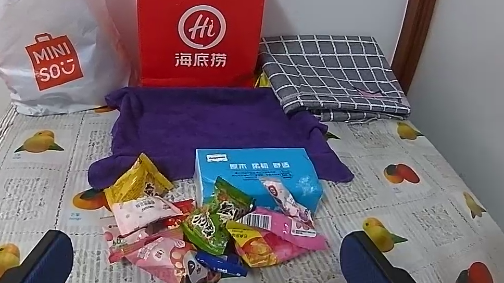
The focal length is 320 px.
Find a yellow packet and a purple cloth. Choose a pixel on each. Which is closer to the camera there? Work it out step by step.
Yellow packet: pixel (141, 180), depth ≈ 39.4 cm
Purple cloth: pixel (165, 124), depth ≈ 56.0 cm
Depths: 39.4 < 56.0
Answer: yellow packet
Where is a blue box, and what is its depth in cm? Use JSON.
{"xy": [240, 166], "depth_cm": 40.0}
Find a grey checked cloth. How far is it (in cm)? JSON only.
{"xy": [336, 77], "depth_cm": 65.6}
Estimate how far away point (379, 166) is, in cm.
50.8
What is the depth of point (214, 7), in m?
0.525
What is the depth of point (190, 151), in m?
0.504
